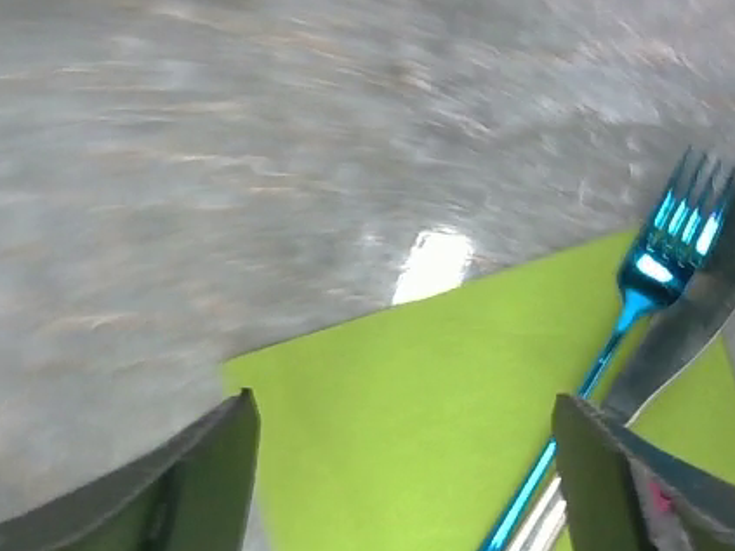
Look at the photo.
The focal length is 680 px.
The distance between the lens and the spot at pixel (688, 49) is 236 mm.
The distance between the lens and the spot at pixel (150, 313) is 336 mm.
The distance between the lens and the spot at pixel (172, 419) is 331 mm.
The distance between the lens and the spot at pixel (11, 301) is 374 mm.
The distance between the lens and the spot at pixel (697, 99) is 235 mm.
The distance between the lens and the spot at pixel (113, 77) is 342 mm.
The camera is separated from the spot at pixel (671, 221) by 233 mm.
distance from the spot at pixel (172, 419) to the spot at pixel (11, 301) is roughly 119 mm
